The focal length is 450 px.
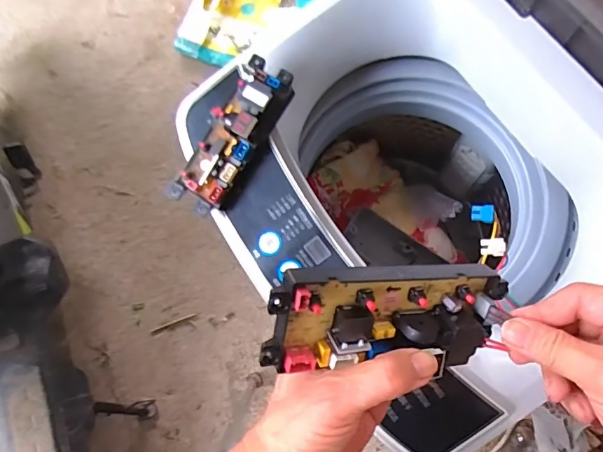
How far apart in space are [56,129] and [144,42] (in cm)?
35.3

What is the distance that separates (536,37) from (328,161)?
14.76 inches

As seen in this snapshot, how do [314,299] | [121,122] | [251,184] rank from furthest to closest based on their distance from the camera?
[121,122] > [251,184] > [314,299]

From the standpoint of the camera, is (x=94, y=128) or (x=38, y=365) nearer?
(x=38, y=365)

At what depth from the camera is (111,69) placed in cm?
134.3

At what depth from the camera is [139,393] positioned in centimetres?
116.4

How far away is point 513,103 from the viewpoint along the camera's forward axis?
48.8 centimetres

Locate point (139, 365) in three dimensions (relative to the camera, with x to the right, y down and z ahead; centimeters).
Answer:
(-40.9, 35.4, 117.0)

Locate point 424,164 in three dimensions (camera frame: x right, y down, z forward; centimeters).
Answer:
(23.2, -11.6, 83.2)

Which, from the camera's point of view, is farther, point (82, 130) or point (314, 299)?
point (82, 130)

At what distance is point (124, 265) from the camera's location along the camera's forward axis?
119.8 cm

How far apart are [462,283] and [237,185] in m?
0.250

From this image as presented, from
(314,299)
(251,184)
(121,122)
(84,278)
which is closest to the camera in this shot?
(314,299)

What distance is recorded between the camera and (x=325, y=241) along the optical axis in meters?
0.425

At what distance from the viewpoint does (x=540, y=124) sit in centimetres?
47.3

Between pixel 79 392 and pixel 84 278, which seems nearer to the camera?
pixel 79 392

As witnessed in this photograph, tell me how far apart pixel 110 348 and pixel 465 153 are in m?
0.969

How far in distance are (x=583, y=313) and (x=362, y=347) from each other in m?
0.130

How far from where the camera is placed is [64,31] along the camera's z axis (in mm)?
1385

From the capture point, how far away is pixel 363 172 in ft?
2.532

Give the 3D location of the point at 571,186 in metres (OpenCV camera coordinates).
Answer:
(0.294, -0.043, 0.473)

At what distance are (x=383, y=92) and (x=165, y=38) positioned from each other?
100.6 cm

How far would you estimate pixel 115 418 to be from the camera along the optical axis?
3.488 feet
